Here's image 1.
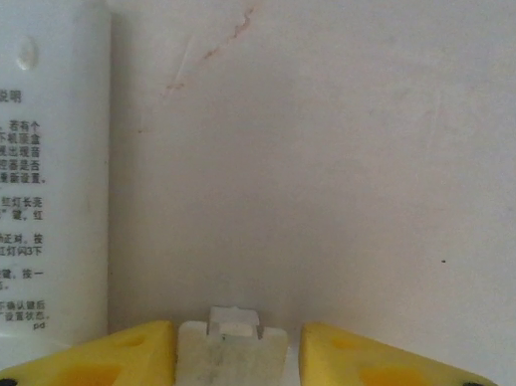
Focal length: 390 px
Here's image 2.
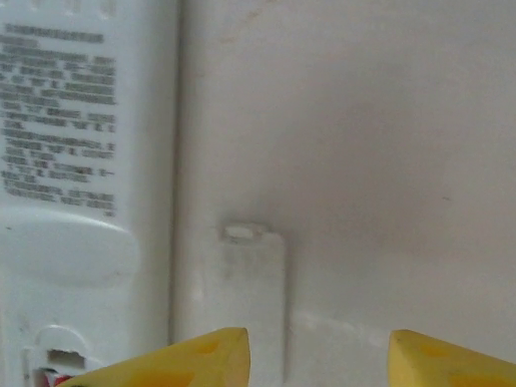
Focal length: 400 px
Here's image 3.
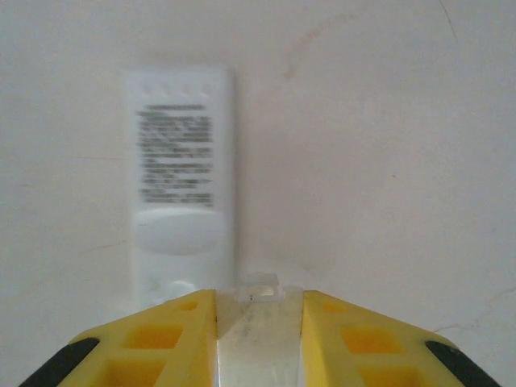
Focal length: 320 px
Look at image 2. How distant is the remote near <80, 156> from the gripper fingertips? approx. 7.7 cm
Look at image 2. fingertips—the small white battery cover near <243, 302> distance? approx. 4.0 cm
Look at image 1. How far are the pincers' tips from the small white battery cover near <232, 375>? approx. 0.9 cm
